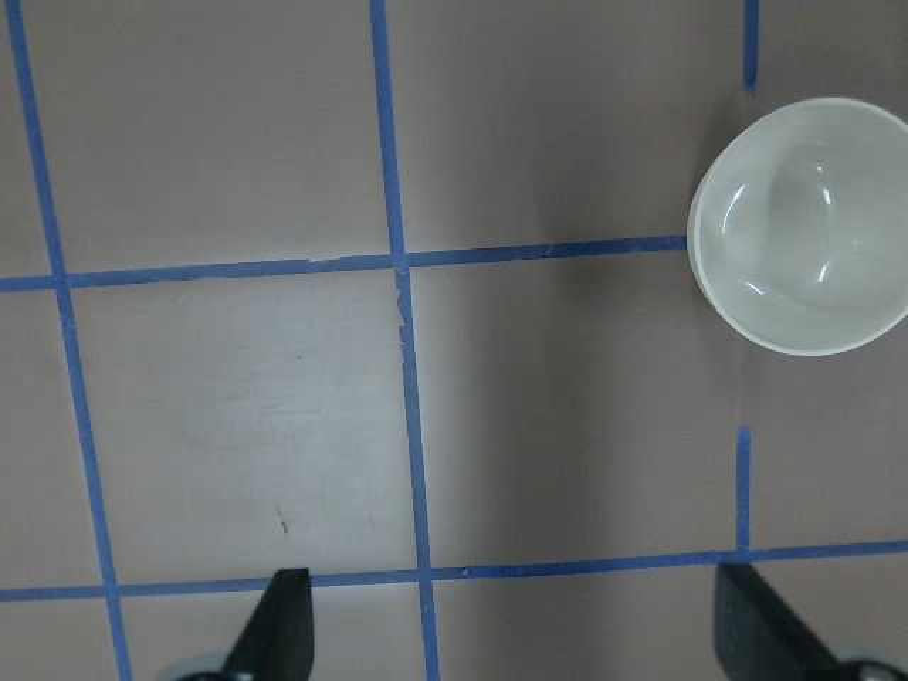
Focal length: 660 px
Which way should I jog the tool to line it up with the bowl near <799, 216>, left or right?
Should be right.
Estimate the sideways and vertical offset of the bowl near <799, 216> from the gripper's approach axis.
The gripper should go 22.2 centimetres to the right and 11.1 centimetres up.
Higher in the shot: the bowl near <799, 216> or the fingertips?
In the shot, the bowl near <799, 216> appears higher than the fingertips.
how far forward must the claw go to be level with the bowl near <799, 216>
About 31.1 centimetres along the axis.
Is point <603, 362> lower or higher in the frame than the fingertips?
Point <603, 362> is higher in the frame.
